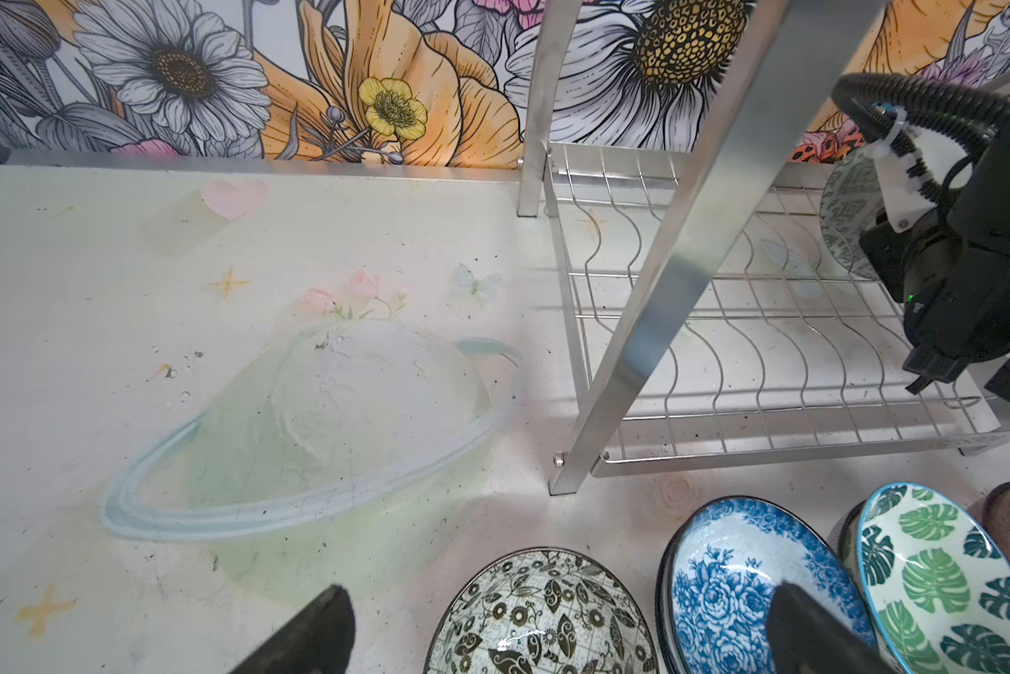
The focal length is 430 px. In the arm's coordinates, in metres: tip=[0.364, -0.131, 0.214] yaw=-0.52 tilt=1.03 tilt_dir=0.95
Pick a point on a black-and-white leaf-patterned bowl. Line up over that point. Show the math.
Black-and-white leaf-patterned bowl: at (543, 665)
Spot straight below the gripper: (508, 643)
Error right in the picture ≈ 0.022 m
Error up in the picture ≈ -0.010 m
Picture right, in the arm's axes = (cos(yaw), sin(yaw)) = (cos(-0.52), sin(-0.52)) = (0.868, -0.497)
Picture up, in the arm's axes = (-sin(yaw), cos(yaw)) = (0.497, 0.868)
Move = error right × picture right + error up × picture up = 0.022 × (0.868, -0.497) + (-0.010) × (0.497, 0.868) = (0.014, -0.020) m
New position = tip + move = (0.364, -0.131) + (0.014, -0.020) = (0.378, -0.151) m
Length of the move = √(0.014² + (-0.020)²) = 0.024 m
Already lined up (within 0.02 m)? 0.024 ≥ 0.02, so no
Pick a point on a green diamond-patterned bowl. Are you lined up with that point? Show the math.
Green diamond-patterned bowl: at (951, 609)
Spot straight below the gripper: (508, 643)
Error right in the picture ≈ 0.288 m
Error up in the picture ≈ 0.014 m
Picture right, in the arm's axes = (cos(yaw), sin(yaw)) = (cos(-0.52), sin(-0.52)) = (0.868, -0.497)
Picture up, in the arm's axes = (-sin(yaw), cos(yaw)) = (0.497, 0.868)
Move = error right × picture right + error up × picture up = 0.288 × (0.868, -0.497) + 0.014 × (0.497, 0.868) = (0.257, -0.131) m
New position = tip + move = (0.364, -0.131) + (0.257, -0.131) = (0.621, -0.262) m
Length of the move = √(0.257² + (-0.131)²) = 0.288 m
Lined up (within 0.02 m)? 0.288 ≥ 0.02, so no
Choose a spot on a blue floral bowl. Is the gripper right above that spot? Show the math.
Blue floral bowl: at (742, 548)
Spot straight below the gripper: (508, 643)
Error right in the picture ≈ 0.146 m
Error up in the picture ≈ 0.047 m
Picture right, in the arm's axes = (cos(yaw), sin(yaw)) = (cos(-0.52), sin(-0.52)) = (0.868, -0.497)
Picture up, in the arm's axes = (-sin(yaw), cos(yaw)) = (0.497, 0.868)
Move = error right × picture right + error up × picture up = 0.146 × (0.868, -0.497) + 0.047 × (0.497, 0.868) = (0.150, -0.032) m
New position = tip + move = (0.364, -0.131) + (0.150, -0.032) = (0.514, -0.163) m
Length of the move = √(0.150² + (-0.032)²) = 0.153 m
Lined up (within 0.02 m)? 0.153 ≥ 0.02, so no
